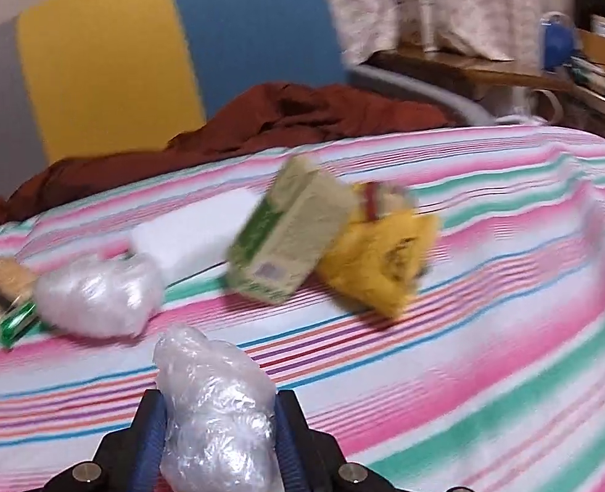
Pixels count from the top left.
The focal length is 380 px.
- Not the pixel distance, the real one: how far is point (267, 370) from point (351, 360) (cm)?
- 3.9 cm
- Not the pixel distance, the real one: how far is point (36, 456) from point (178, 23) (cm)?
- 87.4 cm
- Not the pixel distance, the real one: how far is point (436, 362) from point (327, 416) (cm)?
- 5.9 cm
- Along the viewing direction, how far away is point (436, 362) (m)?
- 0.162 m
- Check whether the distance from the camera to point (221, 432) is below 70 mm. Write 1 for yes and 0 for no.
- 0
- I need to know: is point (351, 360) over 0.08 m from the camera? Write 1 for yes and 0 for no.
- 1
